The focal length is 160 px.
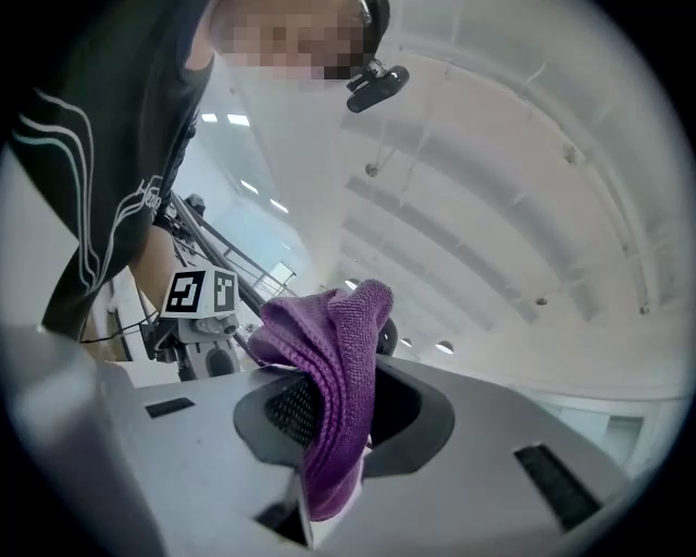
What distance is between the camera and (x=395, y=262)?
4.730 m

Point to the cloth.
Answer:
(337, 358)

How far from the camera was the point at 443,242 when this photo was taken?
10.466ft

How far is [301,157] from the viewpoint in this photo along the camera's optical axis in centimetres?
238.9

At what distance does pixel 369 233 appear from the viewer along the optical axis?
483.1 centimetres

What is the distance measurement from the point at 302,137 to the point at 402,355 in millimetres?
8344

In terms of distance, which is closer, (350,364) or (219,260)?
(350,364)

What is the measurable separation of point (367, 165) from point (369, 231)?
2811mm

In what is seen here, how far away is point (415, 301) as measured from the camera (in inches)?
213.96

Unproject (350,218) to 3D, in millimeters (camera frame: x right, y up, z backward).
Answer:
(92, 1734, -4862)

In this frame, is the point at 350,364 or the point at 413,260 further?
the point at 413,260

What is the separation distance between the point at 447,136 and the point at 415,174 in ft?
2.841

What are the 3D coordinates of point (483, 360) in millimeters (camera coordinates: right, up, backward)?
(3921, -2484, -3620)

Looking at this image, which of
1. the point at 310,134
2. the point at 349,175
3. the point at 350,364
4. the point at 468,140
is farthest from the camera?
the point at 349,175

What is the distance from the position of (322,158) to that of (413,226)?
231.3 centimetres

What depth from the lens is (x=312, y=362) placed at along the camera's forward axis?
0.076 metres

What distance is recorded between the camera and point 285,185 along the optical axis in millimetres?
2612

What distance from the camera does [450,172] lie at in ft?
6.340
